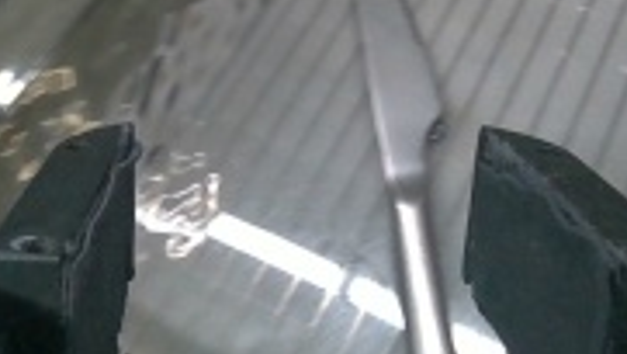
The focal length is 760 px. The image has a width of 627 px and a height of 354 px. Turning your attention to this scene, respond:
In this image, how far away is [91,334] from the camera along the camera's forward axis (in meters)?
0.077

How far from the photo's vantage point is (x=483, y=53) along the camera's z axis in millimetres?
254

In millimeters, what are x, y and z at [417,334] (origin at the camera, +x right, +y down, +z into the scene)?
(27, 42, 212)

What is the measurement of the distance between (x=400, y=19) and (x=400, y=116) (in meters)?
0.039

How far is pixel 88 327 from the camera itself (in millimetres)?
75

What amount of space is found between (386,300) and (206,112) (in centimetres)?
8.4

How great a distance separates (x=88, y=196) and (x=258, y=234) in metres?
0.147

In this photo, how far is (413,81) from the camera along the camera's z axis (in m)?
0.248

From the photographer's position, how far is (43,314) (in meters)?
0.069

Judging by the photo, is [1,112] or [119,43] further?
[119,43]

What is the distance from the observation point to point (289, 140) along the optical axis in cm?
24.1

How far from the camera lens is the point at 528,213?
0.090 m

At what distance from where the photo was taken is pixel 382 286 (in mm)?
219

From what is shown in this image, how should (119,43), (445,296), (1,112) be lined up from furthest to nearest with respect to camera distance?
(445,296) > (119,43) > (1,112)

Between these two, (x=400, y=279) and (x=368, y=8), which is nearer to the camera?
(x=400, y=279)

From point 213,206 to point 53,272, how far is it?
0.163 m

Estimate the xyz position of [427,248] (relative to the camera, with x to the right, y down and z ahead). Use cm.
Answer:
(3.2, 2.0, 22.2)

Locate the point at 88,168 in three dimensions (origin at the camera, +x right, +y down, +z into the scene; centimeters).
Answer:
(-2.7, -0.1, 8.7)

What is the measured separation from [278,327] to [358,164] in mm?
56

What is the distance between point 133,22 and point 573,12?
150 mm

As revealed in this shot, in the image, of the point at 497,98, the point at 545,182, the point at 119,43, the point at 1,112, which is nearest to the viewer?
the point at 545,182

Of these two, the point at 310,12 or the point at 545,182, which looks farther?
the point at 310,12

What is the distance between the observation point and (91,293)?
77 mm
